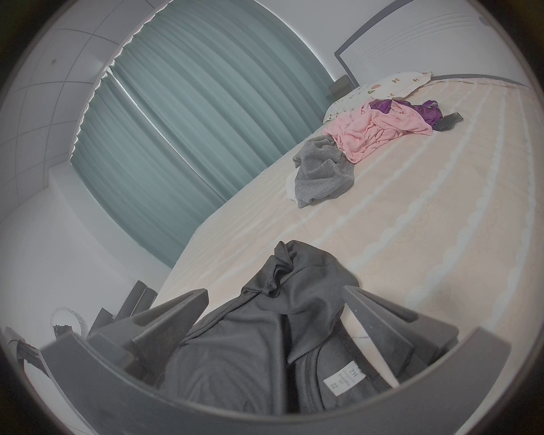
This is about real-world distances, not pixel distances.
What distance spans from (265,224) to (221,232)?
1.089 ft

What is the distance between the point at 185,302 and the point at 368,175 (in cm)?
33.6

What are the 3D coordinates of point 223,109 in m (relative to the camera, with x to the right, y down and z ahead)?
(-0.449, -1.011, 1.145)

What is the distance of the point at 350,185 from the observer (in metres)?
0.270

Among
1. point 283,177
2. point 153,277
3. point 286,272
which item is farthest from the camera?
point 153,277

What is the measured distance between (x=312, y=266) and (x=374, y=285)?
0.079 meters

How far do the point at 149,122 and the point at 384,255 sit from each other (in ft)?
6.535

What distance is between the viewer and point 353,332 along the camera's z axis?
0.356 ft

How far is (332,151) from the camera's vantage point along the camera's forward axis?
300 mm

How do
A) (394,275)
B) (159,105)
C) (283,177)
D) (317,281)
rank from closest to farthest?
(394,275), (317,281), (283,177), (159,105)

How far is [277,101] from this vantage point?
3.785 ft

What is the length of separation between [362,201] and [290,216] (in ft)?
0.542

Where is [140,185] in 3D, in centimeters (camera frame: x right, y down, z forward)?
(-161.7, -40.0, 140.8)

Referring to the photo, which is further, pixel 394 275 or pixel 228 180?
pixel 228 180

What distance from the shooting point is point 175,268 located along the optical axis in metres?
0.843

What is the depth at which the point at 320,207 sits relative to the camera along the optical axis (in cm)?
29.2

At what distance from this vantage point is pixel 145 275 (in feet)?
5.409

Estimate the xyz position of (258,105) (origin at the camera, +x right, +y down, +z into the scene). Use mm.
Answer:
(-122, -1041, 1158)

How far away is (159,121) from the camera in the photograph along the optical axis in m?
1.097

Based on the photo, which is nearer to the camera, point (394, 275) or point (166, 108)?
point (394, 275)

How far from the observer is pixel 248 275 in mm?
287

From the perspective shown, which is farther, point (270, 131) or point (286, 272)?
point (270, 131)

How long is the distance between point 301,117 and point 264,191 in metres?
1.084
